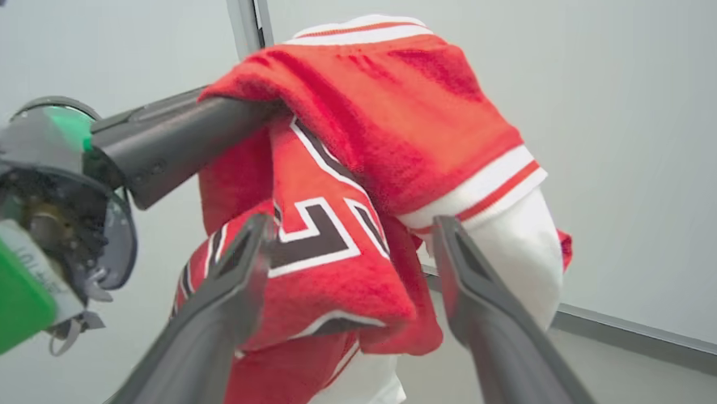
Operator: Does the surface at (509, 65) lie farther from the camera than the surface at (470, 157)?
Robot: Yes
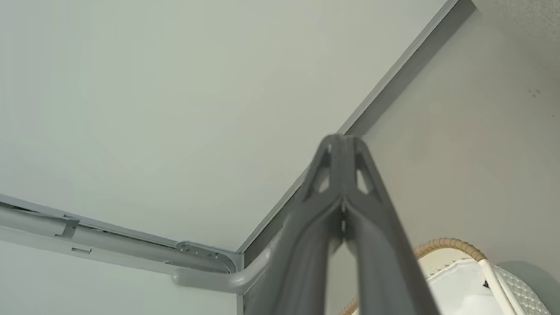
Operator: Does the surface at (501, 225) lie farther from the camera than the surface at (294, 90)?
Robot: No
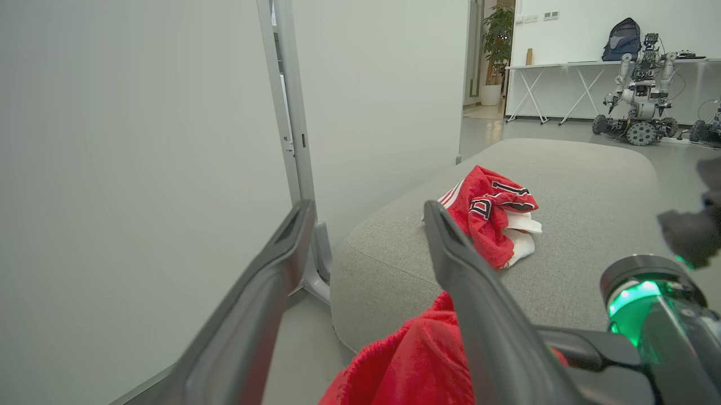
Operator: Does the surface at (118, 146) lie farther from the camera than the surface at (599, 119)?
Robot: No
